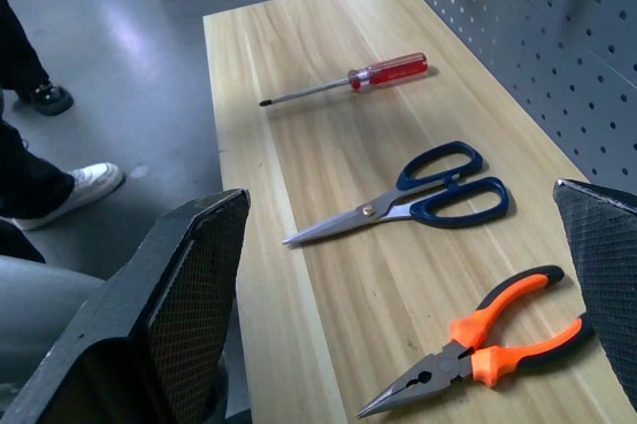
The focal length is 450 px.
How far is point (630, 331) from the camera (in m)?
0.076
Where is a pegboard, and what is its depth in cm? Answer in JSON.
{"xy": [614, 53], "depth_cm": 29.9}
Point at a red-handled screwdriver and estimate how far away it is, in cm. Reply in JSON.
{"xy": [412, 64], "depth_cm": 48.6}
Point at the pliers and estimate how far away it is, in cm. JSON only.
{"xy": [461, 360], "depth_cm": 27.2}
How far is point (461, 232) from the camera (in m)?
0.347
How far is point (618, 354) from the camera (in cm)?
8.1
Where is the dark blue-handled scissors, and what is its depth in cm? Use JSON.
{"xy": [382, 208], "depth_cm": 36.2}
